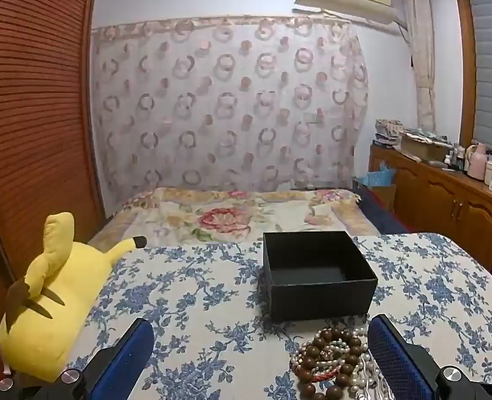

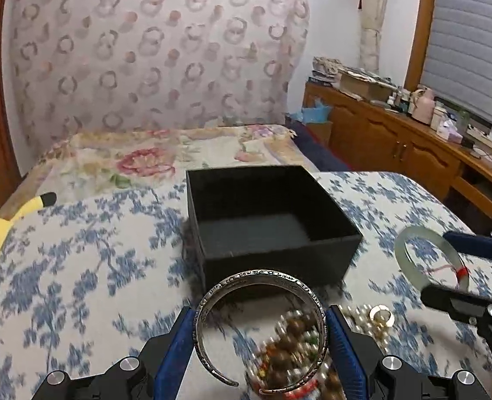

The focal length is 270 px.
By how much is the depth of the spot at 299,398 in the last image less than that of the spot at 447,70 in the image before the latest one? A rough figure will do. 1.4m
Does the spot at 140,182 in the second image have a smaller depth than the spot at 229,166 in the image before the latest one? Yes
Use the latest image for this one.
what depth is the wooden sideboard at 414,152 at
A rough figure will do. Approx. 1.3m
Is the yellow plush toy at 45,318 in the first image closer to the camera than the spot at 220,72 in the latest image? Yes
